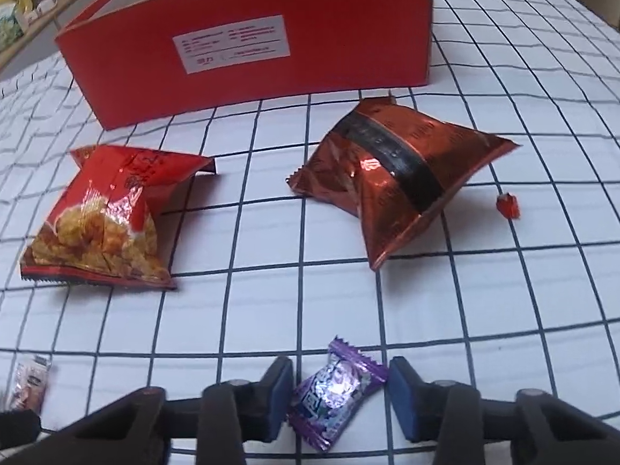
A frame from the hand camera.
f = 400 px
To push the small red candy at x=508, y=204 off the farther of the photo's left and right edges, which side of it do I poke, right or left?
Right.

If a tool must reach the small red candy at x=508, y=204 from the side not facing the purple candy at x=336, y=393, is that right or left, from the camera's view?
Right.

